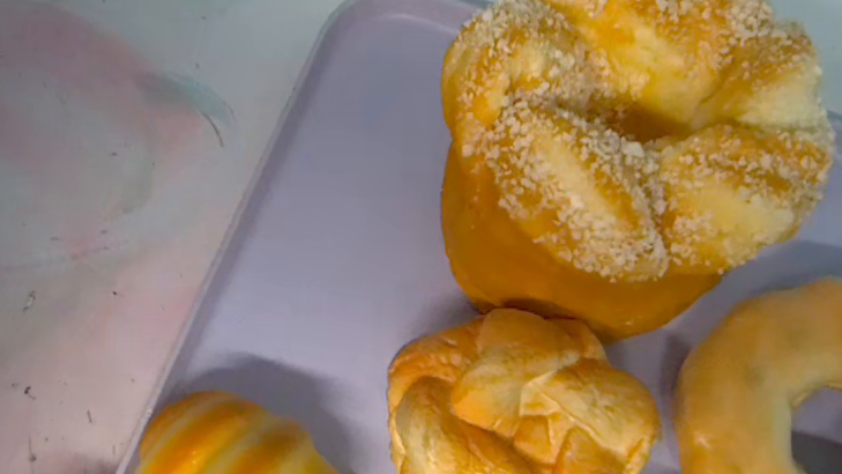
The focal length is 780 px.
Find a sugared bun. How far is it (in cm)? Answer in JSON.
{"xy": [632, 89], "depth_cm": 26.7}
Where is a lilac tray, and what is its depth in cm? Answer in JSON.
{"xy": [332, 276], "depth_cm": 32.3}
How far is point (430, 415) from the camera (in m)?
0.254
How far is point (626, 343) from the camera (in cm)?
30.8
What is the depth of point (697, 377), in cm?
28.2
